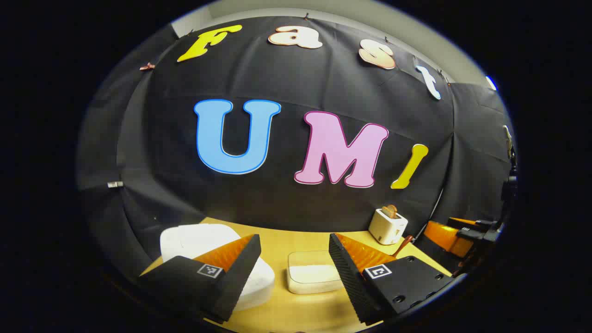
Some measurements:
which of the white toaster at 387,225 and the surface at 319,258 does the camera see from farther away The white toaster at 387,225.
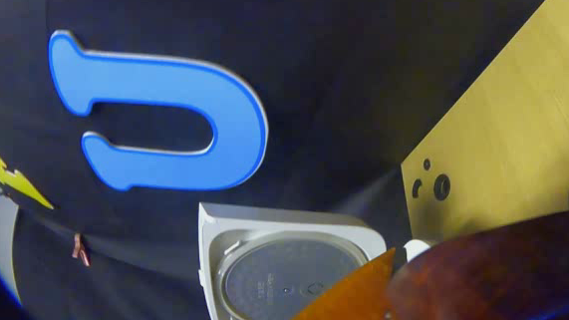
which of the surface at 292,94 and the surface at 395,169 does the camera see from farther away The surface at 395,169.
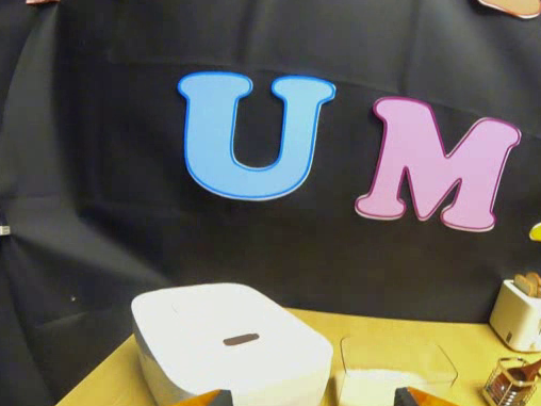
which of the small dark oblong button at 241,339 and the surface at 382,238 does the camera see from farther away The surface at 382,238.
